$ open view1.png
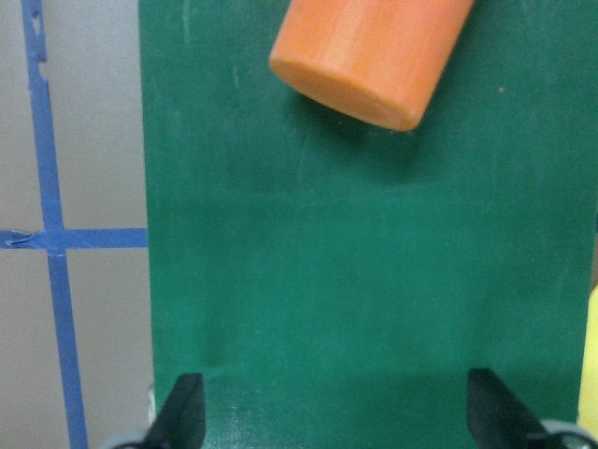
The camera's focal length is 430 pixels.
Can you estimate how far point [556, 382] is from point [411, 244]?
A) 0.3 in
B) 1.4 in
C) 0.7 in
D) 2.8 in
D
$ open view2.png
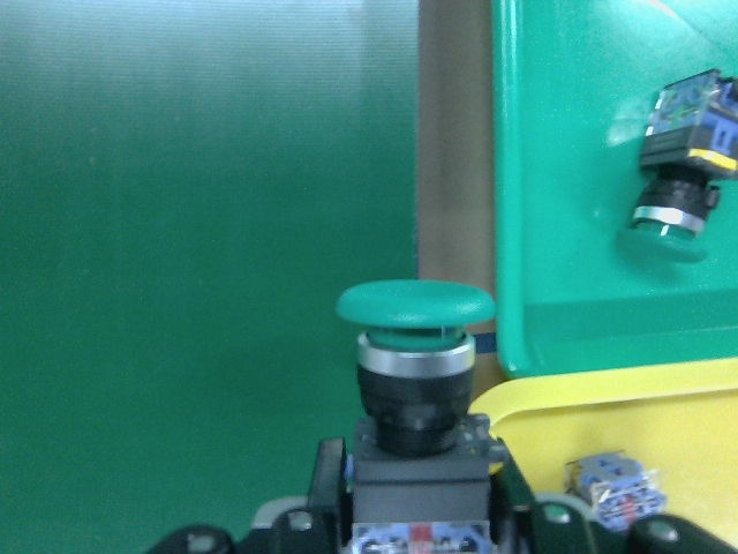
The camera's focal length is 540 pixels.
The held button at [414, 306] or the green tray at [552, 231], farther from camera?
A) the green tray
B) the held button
A
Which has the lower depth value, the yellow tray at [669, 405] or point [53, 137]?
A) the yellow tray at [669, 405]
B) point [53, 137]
B
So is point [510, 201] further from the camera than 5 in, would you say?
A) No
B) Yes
B
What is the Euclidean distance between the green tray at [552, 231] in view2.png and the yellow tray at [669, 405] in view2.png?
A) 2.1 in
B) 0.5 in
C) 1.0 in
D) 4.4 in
D
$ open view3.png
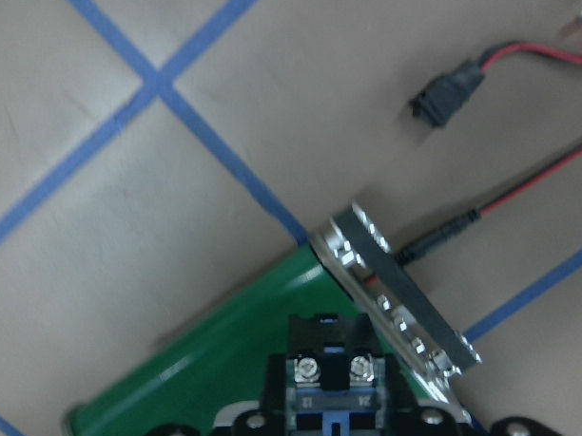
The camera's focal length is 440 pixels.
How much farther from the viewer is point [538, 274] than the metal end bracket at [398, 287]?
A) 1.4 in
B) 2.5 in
B
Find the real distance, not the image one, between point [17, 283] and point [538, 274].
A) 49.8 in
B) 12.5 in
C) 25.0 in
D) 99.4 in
B
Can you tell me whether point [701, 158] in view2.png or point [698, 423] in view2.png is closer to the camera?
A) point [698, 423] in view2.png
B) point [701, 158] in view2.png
B
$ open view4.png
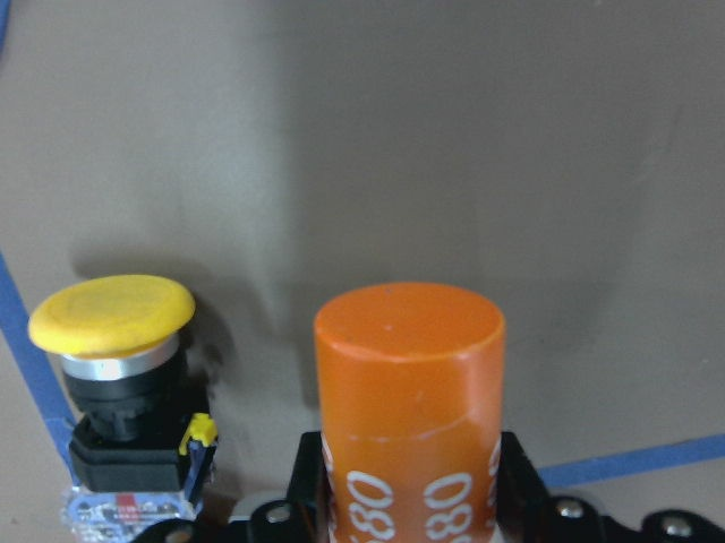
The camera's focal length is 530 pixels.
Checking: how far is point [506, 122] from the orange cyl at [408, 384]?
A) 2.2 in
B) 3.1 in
B
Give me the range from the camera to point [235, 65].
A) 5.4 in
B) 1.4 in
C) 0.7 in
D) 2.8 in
A
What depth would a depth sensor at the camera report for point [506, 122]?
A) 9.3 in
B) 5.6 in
B
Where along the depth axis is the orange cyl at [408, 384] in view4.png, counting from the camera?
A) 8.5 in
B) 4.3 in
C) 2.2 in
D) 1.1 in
B
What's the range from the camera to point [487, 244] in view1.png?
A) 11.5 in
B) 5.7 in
B
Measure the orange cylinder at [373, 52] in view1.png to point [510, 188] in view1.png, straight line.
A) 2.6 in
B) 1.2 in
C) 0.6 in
A
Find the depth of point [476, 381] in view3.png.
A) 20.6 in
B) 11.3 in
B
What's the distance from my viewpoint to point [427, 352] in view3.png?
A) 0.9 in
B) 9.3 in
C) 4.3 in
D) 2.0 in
B
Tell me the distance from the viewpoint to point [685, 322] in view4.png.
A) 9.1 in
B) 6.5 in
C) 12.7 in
B
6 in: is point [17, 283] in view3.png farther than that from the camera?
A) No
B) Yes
B
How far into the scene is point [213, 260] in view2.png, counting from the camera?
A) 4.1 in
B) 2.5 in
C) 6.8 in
C
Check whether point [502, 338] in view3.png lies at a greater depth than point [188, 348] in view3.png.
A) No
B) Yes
B
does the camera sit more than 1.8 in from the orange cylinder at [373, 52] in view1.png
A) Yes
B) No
A
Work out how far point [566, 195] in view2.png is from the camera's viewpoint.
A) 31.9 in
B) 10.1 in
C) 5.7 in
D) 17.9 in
B
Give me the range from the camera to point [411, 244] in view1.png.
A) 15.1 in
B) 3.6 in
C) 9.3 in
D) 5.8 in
D
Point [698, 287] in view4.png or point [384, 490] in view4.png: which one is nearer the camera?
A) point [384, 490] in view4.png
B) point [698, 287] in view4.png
A
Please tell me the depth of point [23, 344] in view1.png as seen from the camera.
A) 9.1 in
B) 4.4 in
A
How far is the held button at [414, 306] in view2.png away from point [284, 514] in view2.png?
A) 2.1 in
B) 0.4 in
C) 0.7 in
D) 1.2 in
A
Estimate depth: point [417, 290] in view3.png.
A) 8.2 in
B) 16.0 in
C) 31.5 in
A
